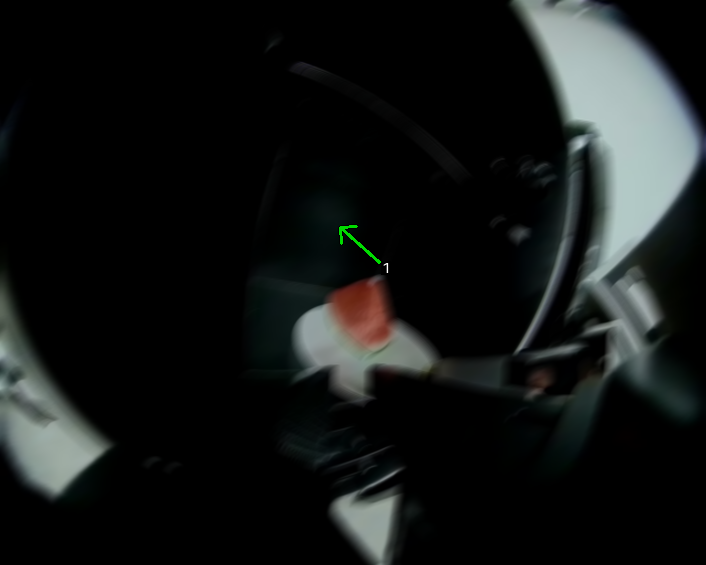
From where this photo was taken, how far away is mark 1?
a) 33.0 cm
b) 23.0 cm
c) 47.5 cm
a)
